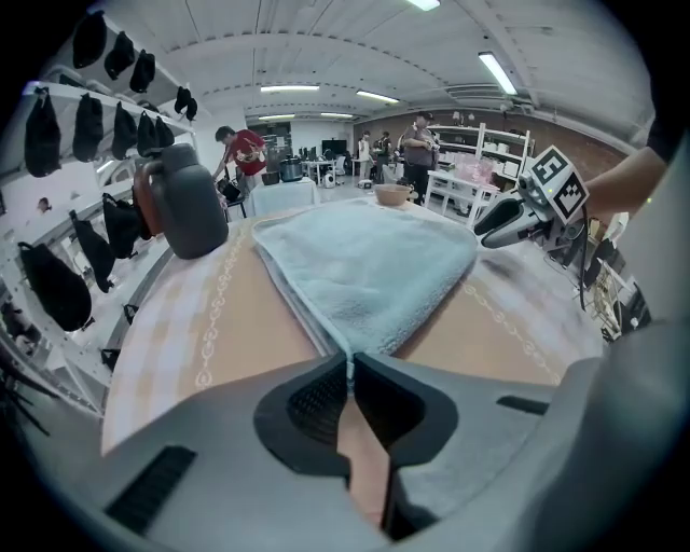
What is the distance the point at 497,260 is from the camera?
0.771ft

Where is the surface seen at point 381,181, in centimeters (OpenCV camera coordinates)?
(108.7, -284.2, 459.6)

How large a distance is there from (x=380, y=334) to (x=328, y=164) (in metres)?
5.790

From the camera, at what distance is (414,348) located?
133mm

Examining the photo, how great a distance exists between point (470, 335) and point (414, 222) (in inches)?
8.59

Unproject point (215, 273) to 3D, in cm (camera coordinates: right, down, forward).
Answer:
(-21.1, 0.0, 22.1)

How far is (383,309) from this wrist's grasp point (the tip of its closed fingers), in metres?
0.047

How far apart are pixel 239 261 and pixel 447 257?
0.324 metres

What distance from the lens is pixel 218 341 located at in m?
0.137

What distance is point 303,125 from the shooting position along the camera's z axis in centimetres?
462.9

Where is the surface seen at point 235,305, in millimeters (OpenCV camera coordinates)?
(-135, 40, 175)

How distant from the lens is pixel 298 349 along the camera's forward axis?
0.137 m

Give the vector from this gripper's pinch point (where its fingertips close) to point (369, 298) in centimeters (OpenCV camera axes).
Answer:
(1.4, -3.0, 4.1)

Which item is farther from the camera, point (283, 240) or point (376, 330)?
point (283, 240)

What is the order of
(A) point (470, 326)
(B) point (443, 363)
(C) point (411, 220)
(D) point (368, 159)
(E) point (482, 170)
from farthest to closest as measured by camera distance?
(D) point (368, 159) > (E) point (482, 170) > (C) point (411, 220) > (A) point (470, 326) > (B) point (443, 363)

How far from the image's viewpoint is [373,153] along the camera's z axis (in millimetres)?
4294

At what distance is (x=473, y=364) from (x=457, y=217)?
344.9 cm

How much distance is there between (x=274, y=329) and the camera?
0.153 m

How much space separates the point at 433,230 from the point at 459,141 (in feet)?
15.305

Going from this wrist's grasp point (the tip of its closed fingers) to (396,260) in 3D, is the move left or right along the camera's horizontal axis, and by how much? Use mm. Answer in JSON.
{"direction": "right", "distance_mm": 55}

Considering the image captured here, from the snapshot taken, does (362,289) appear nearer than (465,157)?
Yes

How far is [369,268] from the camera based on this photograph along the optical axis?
185 mm

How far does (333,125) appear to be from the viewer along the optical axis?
16.052ft

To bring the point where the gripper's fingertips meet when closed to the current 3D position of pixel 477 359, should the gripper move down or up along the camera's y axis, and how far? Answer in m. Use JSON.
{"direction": "down", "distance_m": 0.026}

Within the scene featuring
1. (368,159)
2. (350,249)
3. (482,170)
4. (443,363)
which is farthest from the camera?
(368,159)

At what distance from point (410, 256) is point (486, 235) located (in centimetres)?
17.3

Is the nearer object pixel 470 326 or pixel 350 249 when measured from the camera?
pixel 470 326
